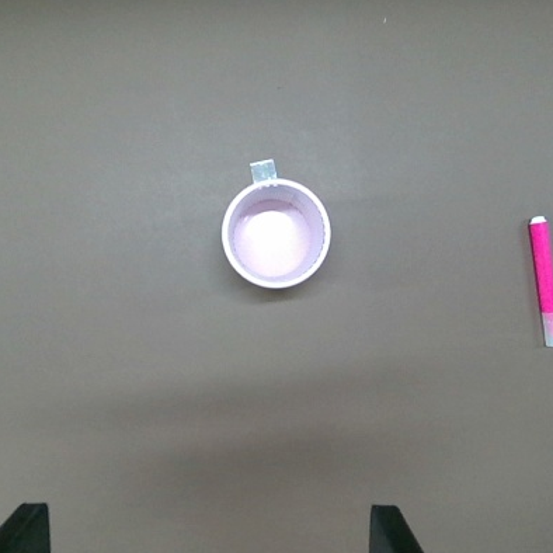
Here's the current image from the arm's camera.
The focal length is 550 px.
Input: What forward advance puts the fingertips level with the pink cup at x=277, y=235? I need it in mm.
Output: 377 millimeters
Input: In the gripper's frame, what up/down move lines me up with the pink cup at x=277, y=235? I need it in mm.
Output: 104 millimeters up
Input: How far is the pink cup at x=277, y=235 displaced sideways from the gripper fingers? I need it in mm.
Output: 40 millimeters to the right
